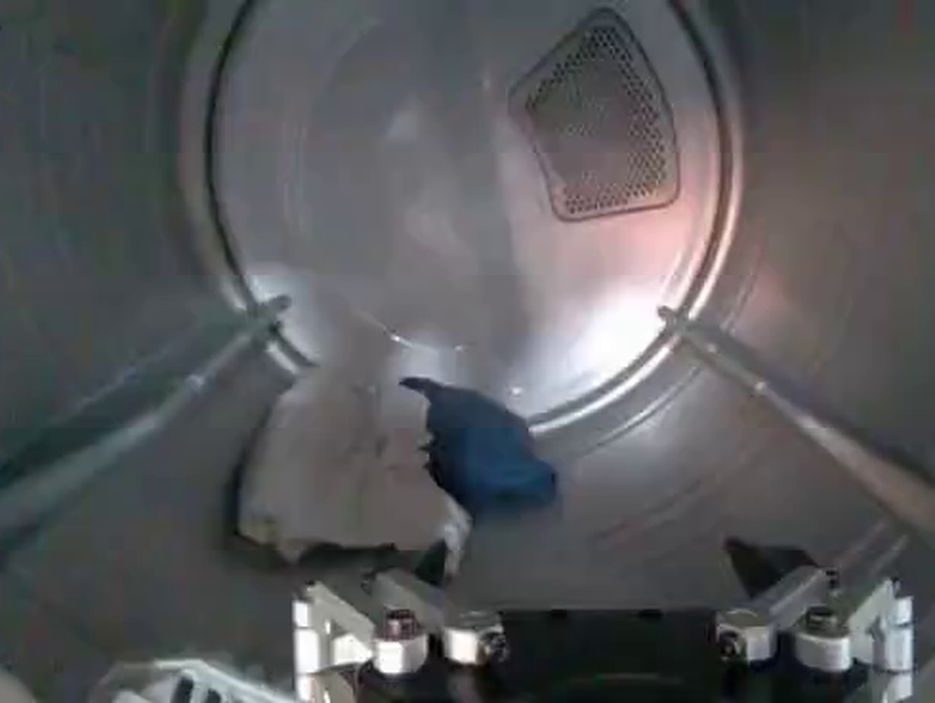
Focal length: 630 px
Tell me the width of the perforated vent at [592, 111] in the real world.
0.014 meters.
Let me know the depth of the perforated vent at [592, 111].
0.065 meters.
